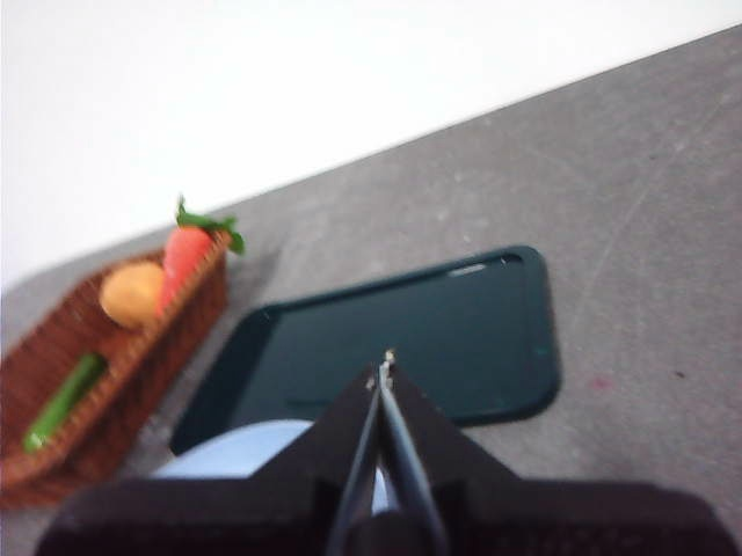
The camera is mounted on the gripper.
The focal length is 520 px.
- How far sideways, vertically and forward or back is the wicker basket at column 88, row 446 from the tool tip (millimetres)? Digits only. Positive means right and up and forward.
= (-184, -148, +156)
- Relative to the gripper, how far over to the left or right is the dark tray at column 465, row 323 (millimetres)? Digits only. Positive means right.
= +58
- How much does the wrist need to advance for the fingertips to be even with the dark tray (millimetres)? Digits only.
= 203
